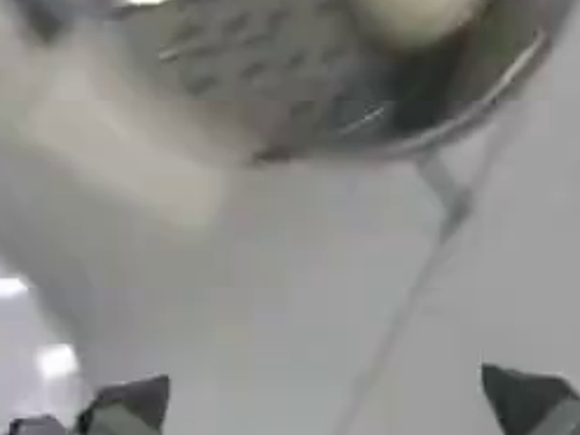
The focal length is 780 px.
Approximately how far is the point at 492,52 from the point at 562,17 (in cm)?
4.0

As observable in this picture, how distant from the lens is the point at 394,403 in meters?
0.584

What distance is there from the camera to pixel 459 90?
1.162ft

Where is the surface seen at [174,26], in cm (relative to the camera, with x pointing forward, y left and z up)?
(34.2, 5.1, 8.4)

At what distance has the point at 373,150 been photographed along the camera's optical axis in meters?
0.333

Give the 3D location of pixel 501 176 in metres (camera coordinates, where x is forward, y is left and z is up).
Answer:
(0.642, -0.176, 0.034)

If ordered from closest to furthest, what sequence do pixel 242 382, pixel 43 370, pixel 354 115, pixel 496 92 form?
pixel 496 92, pixel 354 115, pixel 43 370, pixel 242 382

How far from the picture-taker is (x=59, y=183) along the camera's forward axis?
1.543 ft

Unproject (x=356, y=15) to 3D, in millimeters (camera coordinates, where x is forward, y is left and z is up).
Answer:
(390, -34, 102)

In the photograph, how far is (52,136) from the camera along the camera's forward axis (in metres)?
0.276

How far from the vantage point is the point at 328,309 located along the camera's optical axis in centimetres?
58.7

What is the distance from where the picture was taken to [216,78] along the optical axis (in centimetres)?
35.5

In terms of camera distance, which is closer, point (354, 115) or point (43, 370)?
point (354, 115)

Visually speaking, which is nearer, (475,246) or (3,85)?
(3,85)

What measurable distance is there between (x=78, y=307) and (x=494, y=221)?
328 millimetres

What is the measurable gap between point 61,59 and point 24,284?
8.25 inches

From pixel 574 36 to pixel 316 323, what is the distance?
348 millimetres

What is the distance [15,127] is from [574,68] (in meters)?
0.458

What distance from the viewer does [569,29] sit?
690 millimetres

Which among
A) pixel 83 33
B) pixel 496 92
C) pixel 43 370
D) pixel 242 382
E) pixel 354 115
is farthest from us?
pixel 242 382

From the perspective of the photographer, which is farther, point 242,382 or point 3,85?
point 242,382

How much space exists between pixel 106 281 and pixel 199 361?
0.089m

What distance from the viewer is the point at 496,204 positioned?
62.5cm
